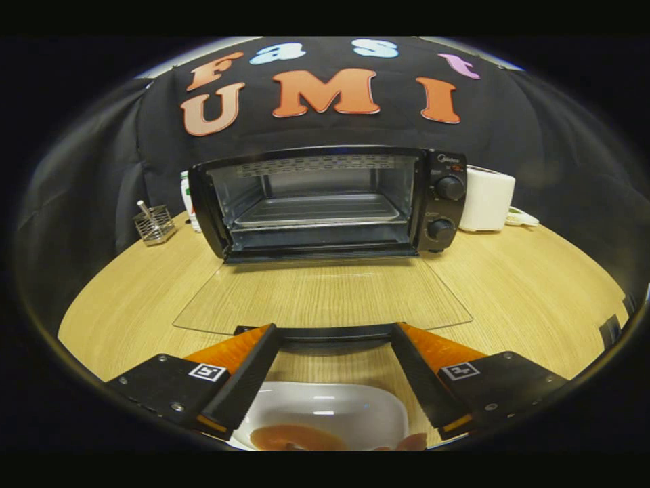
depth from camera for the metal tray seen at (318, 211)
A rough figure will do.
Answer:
34 centimeters
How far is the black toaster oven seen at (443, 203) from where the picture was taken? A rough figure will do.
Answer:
25 centimeters
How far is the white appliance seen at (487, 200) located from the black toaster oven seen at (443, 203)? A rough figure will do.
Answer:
19 centimeters
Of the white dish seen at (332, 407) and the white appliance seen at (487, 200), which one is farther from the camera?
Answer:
The white appliance
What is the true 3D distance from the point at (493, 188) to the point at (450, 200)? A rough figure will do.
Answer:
19 centimeters
